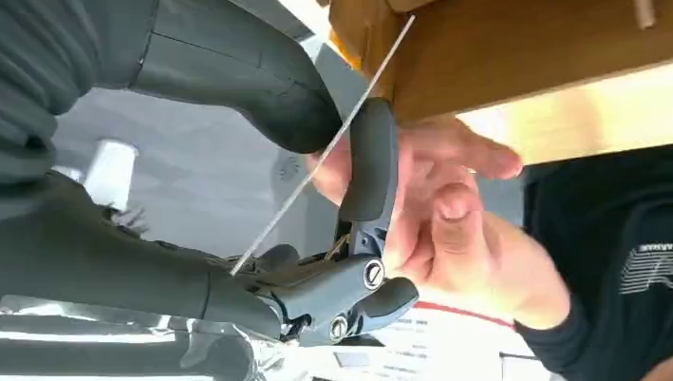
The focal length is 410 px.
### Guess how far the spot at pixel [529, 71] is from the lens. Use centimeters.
About 15.3 centimeters.

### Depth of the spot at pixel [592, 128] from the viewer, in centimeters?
Roughly 45.7 centimeters.

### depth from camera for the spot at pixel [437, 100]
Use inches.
I'd estimate 6.9 inches.

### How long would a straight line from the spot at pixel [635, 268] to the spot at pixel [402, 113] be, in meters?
Estimated: 0.699 meters.

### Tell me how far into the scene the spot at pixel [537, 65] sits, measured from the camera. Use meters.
The spot at pixel [537, 65] sits about 0.152 meters away.

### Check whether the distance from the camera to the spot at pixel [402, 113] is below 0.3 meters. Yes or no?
yes

